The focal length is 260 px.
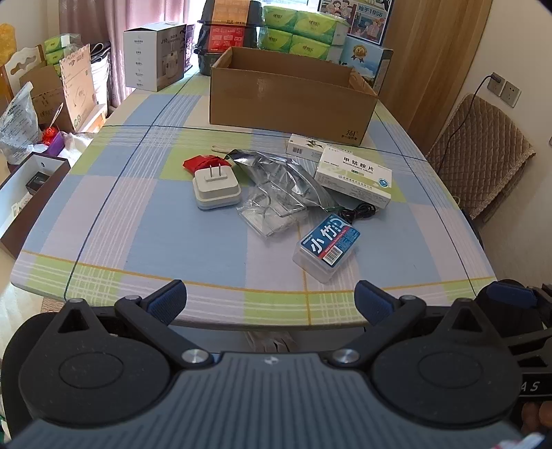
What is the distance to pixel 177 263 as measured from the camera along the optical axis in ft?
0.942

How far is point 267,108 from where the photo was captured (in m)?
0.484

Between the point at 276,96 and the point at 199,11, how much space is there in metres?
1.348

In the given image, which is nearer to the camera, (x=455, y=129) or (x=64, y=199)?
(x=64, y=199)

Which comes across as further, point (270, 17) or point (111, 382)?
point (270, 17)

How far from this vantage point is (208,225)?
0.334 m

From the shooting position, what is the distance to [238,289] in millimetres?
279

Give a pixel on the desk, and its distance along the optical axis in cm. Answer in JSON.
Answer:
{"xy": [104, 214], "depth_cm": 31.2}

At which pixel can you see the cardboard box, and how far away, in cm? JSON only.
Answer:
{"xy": [290, 93], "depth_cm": 45.4}

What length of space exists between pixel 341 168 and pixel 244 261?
202 millimetres

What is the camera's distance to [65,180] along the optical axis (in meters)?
0.342

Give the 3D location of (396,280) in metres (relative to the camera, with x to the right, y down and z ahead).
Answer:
(0.172, 0.083, 0.318)

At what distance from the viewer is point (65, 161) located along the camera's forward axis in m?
0.592

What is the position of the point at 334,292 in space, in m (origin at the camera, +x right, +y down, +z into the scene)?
(0.075, 0.087, 0.294)

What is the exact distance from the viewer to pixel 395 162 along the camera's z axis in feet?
1.757

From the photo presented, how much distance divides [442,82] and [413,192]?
78.6 centimetres

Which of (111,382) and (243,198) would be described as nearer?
(111,382)

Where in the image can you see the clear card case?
(326,244)

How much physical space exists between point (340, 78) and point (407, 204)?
40.0 cm

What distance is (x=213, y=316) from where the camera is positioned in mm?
253
